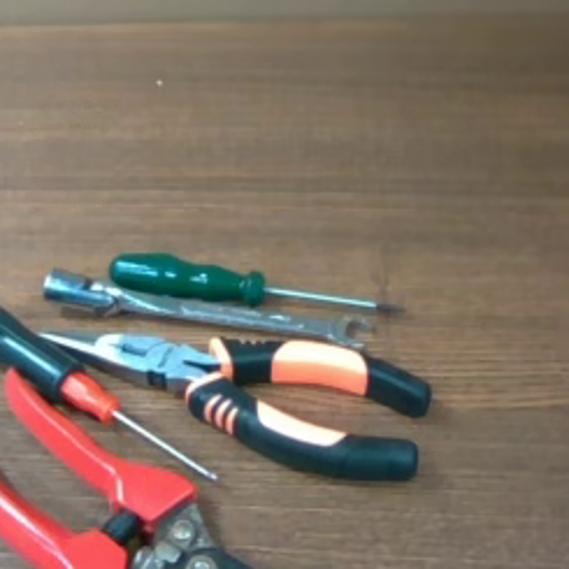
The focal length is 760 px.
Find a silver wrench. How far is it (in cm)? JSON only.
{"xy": [68, 289], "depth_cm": 34.3}
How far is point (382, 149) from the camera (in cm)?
45.4
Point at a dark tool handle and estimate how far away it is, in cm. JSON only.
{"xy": [337, 454], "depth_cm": 26.9}
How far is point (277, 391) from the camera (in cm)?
30.7
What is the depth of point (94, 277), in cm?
36.8
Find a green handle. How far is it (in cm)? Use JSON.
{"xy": [142, 272], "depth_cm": 34.4}
